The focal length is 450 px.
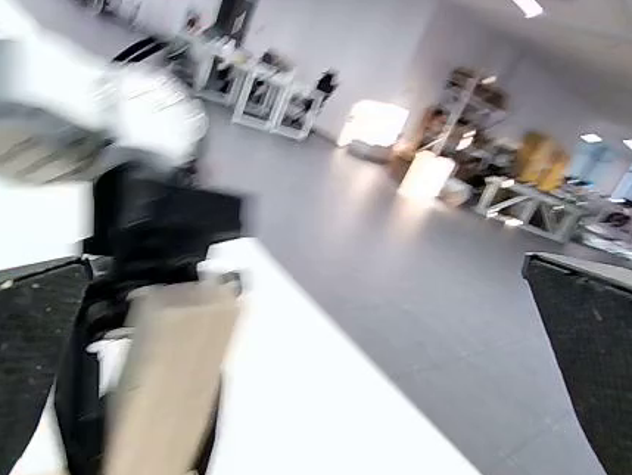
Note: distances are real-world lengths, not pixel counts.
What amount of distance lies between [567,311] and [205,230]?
127mm

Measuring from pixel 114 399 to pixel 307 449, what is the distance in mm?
304

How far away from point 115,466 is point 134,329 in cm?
5.0

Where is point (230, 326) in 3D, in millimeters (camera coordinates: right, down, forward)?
(-32, 34, 168)

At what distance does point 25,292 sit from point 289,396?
430 millimetres

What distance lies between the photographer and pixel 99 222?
0.199 metres

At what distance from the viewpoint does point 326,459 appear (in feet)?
1.367

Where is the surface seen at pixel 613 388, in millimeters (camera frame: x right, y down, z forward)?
(46, 23, 71)

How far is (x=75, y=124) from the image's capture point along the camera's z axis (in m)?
0.195

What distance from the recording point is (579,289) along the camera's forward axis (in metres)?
0.080

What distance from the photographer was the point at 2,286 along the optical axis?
6.9 centimetres

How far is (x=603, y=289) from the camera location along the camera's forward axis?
7.4 centimetres

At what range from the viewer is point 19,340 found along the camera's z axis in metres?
0.072

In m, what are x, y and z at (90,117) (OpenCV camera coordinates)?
(-0.101, -0.054, 0.197)

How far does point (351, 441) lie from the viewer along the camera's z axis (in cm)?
45.1

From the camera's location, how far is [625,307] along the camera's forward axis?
0.069 meters

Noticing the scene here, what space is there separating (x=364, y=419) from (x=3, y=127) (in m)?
0.429
